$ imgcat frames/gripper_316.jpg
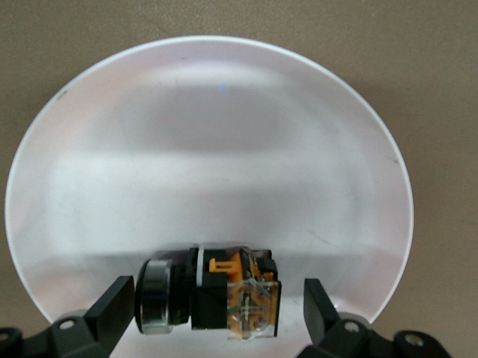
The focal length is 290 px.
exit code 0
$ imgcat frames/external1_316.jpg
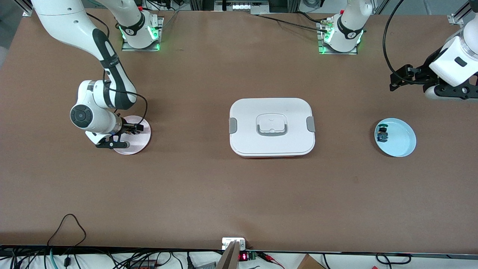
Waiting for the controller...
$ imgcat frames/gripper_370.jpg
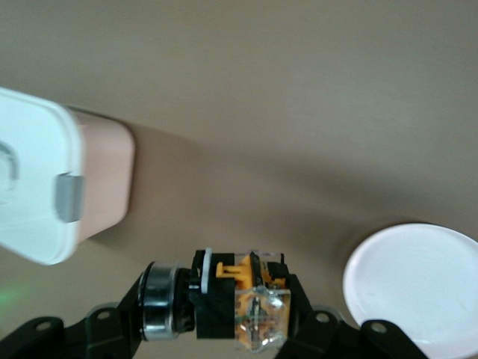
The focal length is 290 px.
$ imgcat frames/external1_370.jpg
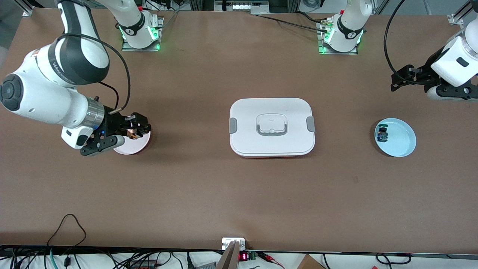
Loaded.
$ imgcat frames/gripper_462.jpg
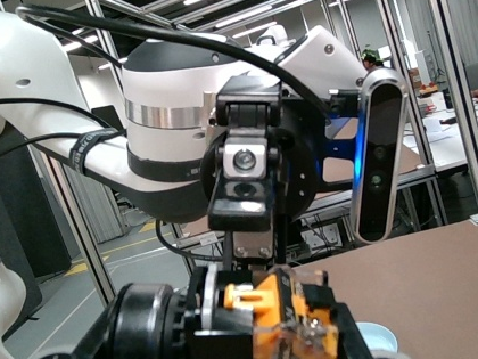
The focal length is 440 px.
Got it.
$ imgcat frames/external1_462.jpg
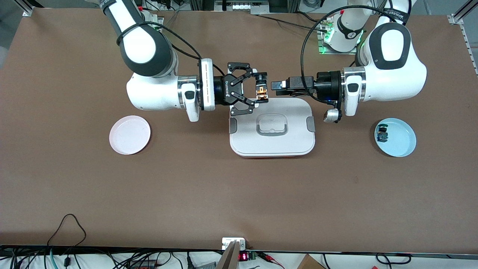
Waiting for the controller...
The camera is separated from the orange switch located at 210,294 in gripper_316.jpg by 13.1 centimeters.
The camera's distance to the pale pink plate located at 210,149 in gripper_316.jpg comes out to 13.5 centimeters.
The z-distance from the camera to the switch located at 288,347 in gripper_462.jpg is 12.7 centimeters.
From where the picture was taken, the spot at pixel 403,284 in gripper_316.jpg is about 16.7 centimeters away.
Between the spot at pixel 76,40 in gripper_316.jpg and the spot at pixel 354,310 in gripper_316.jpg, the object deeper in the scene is the spot at pixel 354,310 in gripper_316.jpg.
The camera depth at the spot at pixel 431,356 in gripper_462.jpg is 76.8 centimeters.
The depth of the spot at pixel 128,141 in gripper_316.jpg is 13.2 centimeters.
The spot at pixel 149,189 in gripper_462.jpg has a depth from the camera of 34.3 centimeters.
